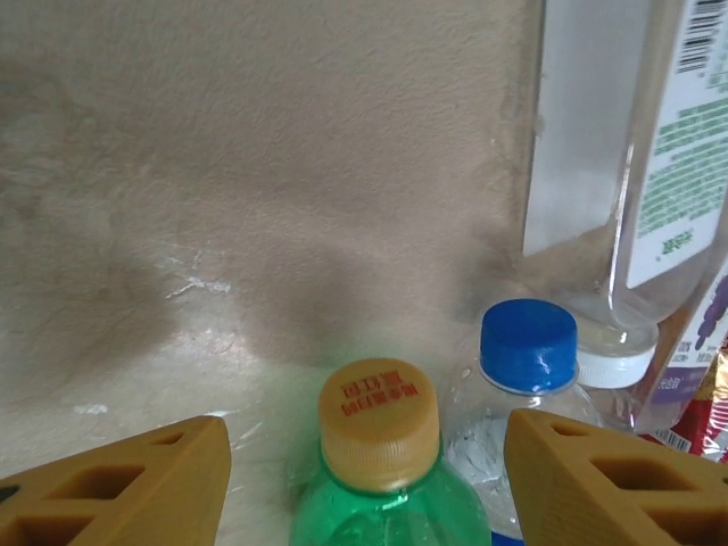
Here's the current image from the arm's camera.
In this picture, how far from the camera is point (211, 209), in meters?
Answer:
0.103 m.
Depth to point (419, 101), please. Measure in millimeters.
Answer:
121 mm.
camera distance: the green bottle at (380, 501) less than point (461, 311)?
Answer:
Yes.
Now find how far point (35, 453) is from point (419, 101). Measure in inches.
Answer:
5.1 in.
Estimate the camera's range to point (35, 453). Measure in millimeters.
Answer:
102 mm.
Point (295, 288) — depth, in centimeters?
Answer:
12.3 cm.
